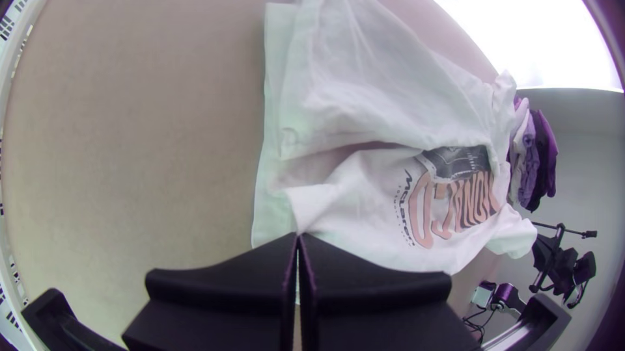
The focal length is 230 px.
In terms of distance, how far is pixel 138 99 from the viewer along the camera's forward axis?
0.128 m

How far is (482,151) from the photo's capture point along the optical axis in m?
0.308

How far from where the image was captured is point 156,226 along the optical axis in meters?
0.142

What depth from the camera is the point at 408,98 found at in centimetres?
20.4

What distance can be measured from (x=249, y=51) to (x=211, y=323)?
0.591 feet

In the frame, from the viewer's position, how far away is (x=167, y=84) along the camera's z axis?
0.444 ft

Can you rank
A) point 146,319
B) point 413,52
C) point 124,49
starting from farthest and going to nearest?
point 413,52 > point 124,49 > point 146,319

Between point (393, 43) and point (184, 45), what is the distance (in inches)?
7.72

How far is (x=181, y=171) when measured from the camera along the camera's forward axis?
0.147 meters

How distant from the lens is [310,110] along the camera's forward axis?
15.1 cm

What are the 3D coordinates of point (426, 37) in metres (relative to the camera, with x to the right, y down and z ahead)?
(0.196, -0.215, 0.245)

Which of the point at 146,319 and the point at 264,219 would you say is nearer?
the point at 146,319

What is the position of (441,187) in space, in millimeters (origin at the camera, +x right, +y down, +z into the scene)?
(199, 10, 261)

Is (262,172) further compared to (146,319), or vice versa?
(262,172)

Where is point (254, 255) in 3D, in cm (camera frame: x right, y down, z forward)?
(-1.4, 2.5, 7.1)

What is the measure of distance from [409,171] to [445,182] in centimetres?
9.4

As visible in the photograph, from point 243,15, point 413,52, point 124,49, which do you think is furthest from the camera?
point 413,52

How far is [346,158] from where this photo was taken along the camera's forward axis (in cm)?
19.0

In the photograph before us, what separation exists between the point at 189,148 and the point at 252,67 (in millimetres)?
80

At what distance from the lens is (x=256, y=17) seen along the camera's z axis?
0.507 feet

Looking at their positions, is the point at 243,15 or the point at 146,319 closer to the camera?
the point at 146,319

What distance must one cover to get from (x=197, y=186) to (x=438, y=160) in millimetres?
278

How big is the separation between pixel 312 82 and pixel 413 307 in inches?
5.91
